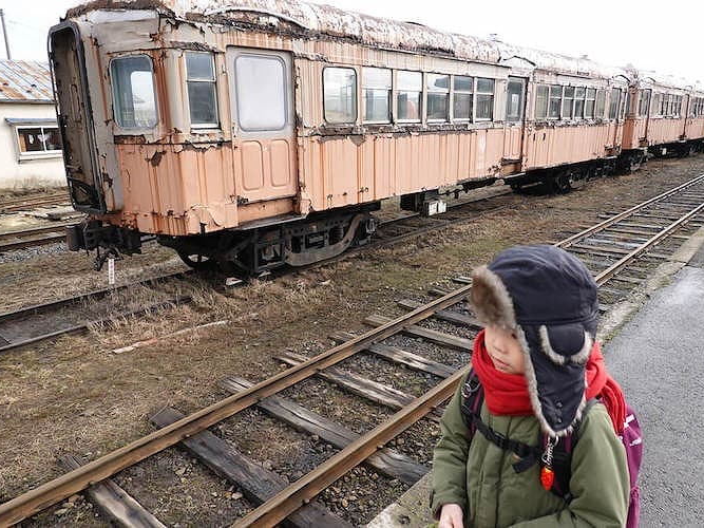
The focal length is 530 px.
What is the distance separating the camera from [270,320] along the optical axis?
242 inches

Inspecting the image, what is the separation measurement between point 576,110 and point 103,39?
40.3 feet

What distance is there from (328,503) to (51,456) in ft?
6.58

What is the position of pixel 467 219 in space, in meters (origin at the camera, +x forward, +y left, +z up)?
(11.80, -2.58, 1.01)

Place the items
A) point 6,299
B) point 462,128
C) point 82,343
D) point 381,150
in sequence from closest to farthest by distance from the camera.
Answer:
1. point 82,343
2. point 6,299
3. point 381,150
4. point 462,128

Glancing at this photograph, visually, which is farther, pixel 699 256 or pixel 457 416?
pixel 699 256

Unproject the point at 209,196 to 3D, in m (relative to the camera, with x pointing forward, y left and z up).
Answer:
(5.98, 1.62, 0.76)

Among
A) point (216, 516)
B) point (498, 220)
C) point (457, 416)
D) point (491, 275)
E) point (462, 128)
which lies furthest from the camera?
point (498, 220)

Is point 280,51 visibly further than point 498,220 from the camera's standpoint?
No

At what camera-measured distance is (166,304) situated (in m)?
6.50

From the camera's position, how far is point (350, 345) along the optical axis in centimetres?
508

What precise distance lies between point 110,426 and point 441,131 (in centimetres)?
725

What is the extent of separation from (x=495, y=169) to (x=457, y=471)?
33.2 feet

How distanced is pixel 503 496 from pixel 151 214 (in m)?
5.39

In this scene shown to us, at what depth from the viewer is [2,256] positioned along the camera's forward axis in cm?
918

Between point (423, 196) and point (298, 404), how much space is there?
631 cm

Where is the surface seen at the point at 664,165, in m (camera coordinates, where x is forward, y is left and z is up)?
(23.54, -13.97, 4.41)

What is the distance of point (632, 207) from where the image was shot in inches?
495

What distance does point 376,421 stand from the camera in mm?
4028

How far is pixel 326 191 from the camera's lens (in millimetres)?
7417

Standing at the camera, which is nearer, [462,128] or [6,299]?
[6,299]

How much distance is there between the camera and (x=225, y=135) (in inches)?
238

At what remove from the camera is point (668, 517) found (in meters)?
2.97
